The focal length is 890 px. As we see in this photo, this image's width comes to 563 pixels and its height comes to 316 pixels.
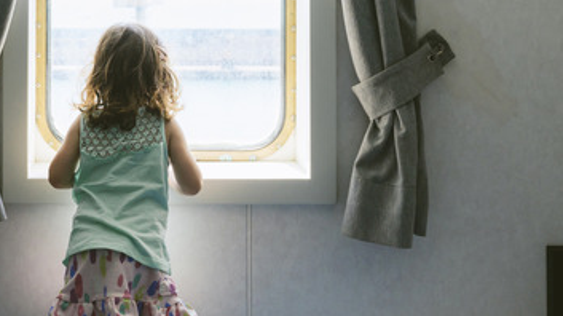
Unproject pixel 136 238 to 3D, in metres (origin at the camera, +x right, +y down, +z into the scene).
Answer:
(-0.35, 0.19, 2.14)

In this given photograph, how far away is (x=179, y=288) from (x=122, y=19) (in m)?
0.82

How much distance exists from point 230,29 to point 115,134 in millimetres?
630

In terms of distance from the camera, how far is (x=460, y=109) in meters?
2.56

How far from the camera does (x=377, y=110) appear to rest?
246cm

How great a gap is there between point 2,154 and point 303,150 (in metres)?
0.85

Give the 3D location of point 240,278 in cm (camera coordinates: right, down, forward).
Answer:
(-12, 34, 255)

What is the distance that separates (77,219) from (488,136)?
46.4 inches

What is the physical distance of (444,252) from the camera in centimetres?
259

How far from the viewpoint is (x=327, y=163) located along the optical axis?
2525mm

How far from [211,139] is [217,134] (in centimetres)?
3

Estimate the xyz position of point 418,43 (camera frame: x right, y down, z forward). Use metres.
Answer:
(0.38, -0.32, 2.52)

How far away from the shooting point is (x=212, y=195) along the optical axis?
2.51 m

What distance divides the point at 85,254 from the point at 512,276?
124cm

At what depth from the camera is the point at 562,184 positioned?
259 cm

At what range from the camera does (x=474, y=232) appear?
8.50 ft

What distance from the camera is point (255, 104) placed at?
272cm

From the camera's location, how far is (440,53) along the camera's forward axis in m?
2.48
